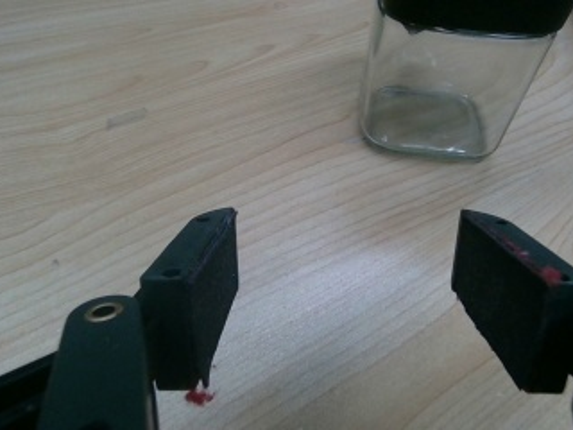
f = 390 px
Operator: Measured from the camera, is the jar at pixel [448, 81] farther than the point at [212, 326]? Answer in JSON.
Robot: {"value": true}
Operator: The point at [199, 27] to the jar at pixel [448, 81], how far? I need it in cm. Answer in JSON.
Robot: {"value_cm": 19.8}
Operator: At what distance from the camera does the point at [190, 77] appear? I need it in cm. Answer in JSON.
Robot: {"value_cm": 24.4}
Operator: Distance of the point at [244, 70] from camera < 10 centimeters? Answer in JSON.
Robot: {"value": false}
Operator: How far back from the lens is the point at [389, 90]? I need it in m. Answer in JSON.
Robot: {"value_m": 0.176}
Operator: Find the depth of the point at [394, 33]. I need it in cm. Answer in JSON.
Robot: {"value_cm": 15.7}
